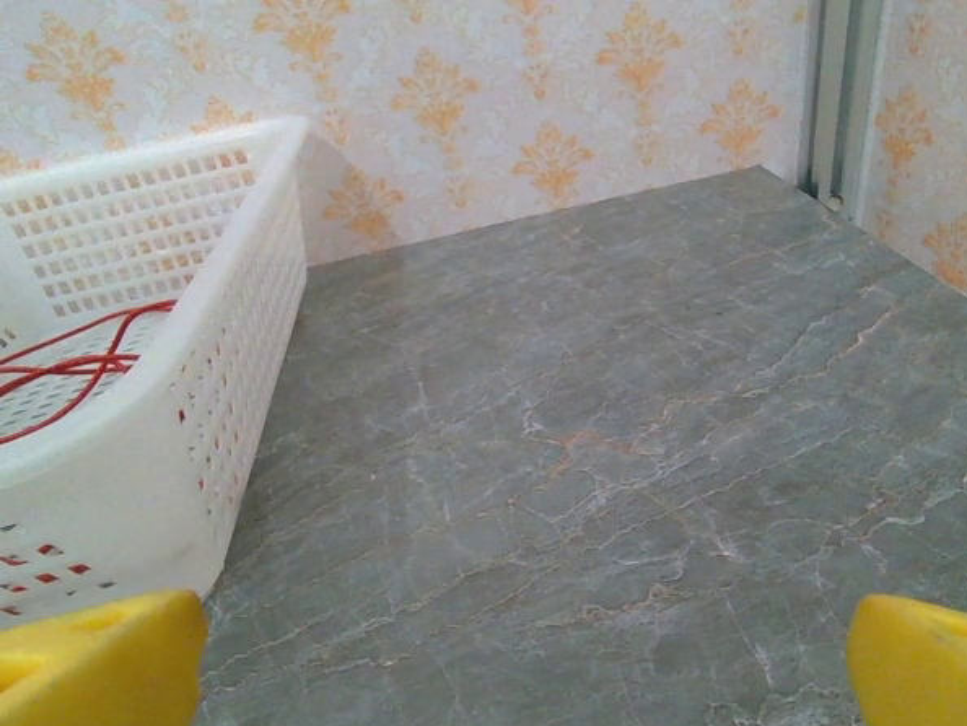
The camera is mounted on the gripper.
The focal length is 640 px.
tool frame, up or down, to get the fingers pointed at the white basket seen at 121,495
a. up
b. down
b
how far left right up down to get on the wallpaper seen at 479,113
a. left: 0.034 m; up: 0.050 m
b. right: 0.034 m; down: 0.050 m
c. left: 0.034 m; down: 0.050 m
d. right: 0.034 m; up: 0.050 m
a
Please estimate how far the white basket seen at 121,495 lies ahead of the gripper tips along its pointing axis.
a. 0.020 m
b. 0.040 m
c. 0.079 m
c
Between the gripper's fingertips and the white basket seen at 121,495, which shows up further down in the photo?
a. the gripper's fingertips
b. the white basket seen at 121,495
a
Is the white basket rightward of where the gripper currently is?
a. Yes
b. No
b
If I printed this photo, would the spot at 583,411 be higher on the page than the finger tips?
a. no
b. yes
b
